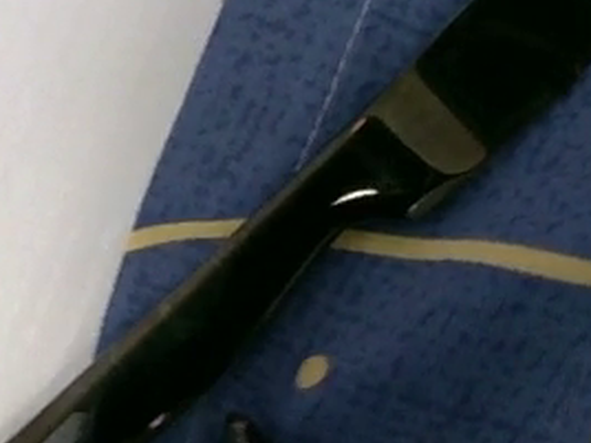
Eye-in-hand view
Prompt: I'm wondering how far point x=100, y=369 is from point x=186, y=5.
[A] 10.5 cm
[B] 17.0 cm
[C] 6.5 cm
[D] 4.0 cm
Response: C

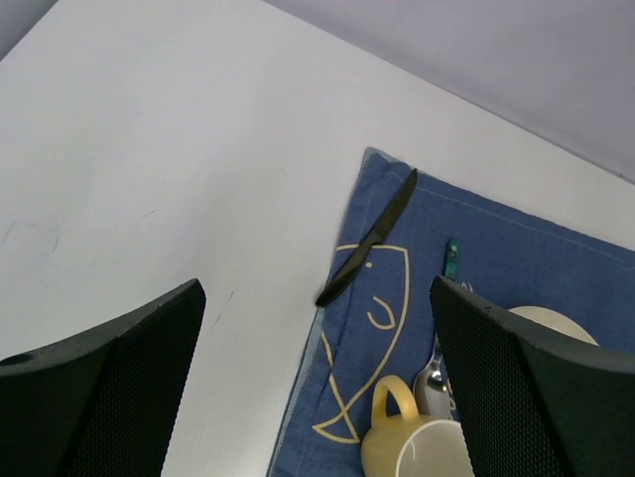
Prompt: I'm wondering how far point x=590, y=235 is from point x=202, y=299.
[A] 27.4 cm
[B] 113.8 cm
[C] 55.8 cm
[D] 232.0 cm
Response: C

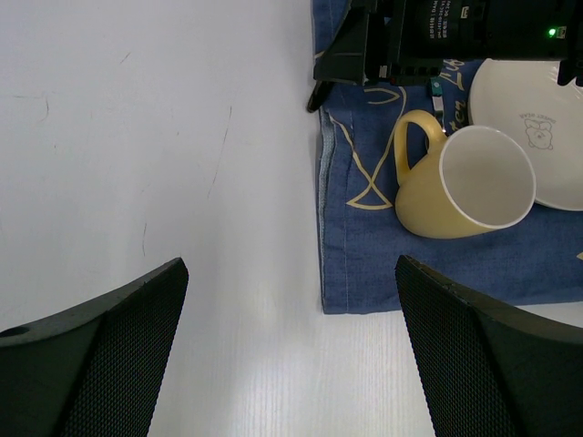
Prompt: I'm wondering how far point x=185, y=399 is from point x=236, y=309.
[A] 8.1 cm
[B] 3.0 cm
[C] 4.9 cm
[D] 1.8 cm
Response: A

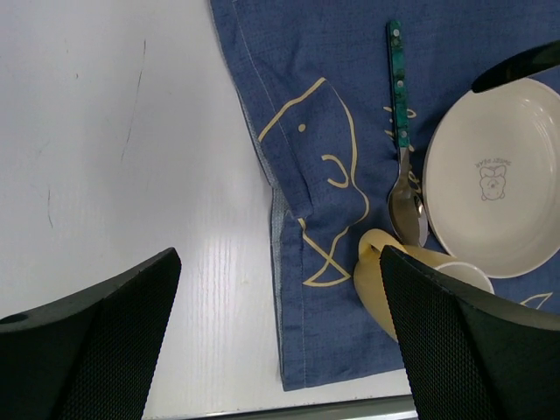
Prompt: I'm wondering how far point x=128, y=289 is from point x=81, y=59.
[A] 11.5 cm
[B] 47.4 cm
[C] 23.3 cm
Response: C

